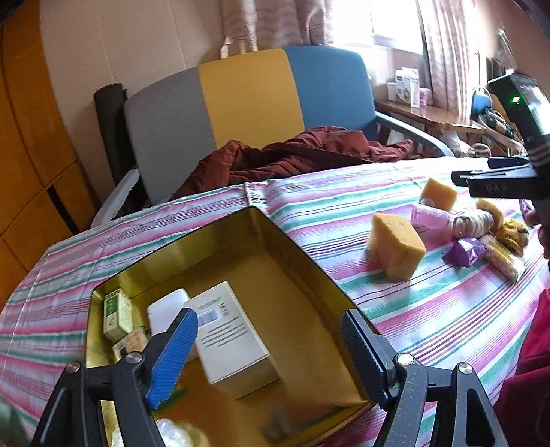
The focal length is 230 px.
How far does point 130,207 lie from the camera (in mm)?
912

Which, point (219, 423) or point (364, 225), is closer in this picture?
point (219, 423)

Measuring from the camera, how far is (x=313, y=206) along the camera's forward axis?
396 mm

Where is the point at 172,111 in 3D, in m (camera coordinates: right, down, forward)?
(-0.433, -0.495, 0.838)

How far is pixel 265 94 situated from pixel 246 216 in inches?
29.87

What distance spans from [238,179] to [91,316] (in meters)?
0.460

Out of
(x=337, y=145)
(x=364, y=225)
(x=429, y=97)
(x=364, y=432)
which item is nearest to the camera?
(x=364, y=432)

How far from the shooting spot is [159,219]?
0.452 m

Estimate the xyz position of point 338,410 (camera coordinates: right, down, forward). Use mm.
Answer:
(59, 163, 148)

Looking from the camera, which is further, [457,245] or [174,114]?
[174,114]

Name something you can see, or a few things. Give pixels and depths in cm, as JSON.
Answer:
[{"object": "striped tablecloth", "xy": [420, 316], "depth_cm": 20.5}, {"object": "green packet", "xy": [116, 314], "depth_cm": 23.2}, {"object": "white carton", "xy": [229, 342], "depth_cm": 16.4}, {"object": "white bottle", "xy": [167, 310], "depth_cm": 24.3}, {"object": "chair", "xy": [255, 99], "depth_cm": 86.7}, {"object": "dark red jacket", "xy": [289, 155], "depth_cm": 60.0}]

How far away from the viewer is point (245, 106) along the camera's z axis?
2.866 feet

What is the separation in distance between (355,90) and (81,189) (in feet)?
5.115

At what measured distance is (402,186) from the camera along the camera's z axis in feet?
1.384

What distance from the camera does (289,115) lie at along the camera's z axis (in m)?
0.912

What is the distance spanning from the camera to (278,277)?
0.929 ft

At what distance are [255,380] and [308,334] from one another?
78 millimetres

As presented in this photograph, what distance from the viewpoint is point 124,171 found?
0.948 meters
